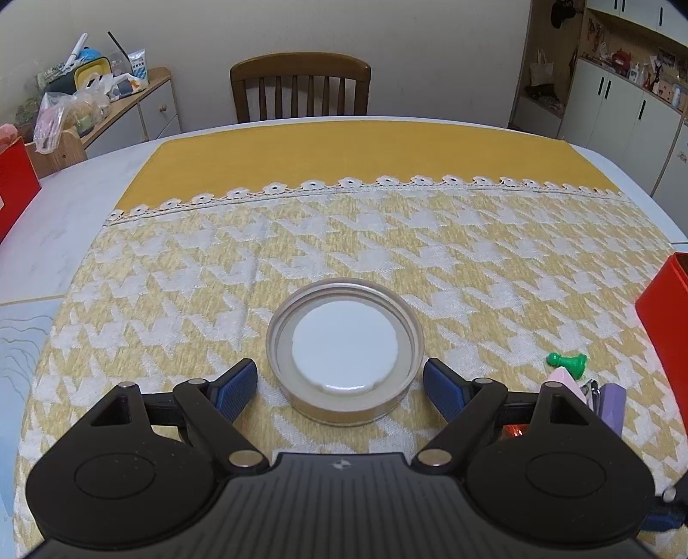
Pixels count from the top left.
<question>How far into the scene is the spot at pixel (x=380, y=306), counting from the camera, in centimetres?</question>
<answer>The spot at pixel (x=380, y=306) sits about 17.1 cm away.</answer>
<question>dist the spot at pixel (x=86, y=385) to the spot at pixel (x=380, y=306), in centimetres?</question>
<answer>Somewhere around 19.0 cm.</answer>
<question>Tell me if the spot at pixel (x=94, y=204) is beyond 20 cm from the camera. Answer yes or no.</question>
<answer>Yes.</answer>
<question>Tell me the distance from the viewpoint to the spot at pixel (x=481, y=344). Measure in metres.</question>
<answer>I'd estimate 0.177 m.</answer>
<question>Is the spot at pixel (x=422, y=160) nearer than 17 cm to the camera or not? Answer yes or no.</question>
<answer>No.</answer>
